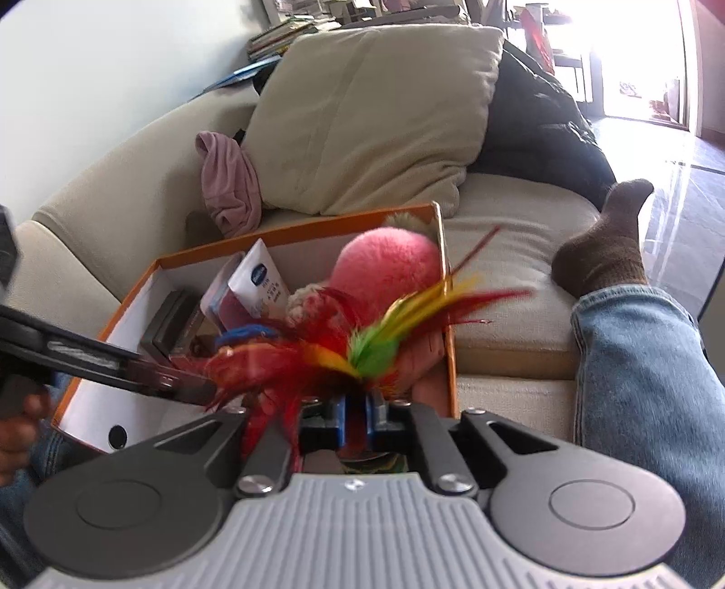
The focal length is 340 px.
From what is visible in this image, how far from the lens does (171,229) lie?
1.588ft

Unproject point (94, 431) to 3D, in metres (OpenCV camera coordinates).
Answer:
(-0.225, 0.101, 0.207)

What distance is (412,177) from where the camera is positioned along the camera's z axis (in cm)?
40.6

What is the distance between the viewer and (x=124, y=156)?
1.446ft

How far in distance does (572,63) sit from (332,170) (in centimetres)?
187.2

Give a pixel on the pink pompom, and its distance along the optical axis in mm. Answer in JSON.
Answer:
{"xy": [385, 267], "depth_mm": 204}

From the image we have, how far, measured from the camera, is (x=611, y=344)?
193mm

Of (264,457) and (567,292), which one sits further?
(567,292)

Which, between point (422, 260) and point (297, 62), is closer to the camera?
point (422, 260)

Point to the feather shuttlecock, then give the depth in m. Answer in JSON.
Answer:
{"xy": [363, 358], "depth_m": 0.116}

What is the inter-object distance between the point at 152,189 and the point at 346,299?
46.6 centimetres

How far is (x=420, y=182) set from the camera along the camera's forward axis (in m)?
0.405

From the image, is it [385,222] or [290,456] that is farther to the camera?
[385,222]

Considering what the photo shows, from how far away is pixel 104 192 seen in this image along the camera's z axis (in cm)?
40.5

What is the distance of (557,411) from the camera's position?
231 mm

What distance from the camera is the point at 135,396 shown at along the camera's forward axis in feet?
0.860

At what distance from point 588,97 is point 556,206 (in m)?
2.011

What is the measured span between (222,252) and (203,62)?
2.980 feet

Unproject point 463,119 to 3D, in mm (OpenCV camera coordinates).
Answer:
(139, -263, 398)
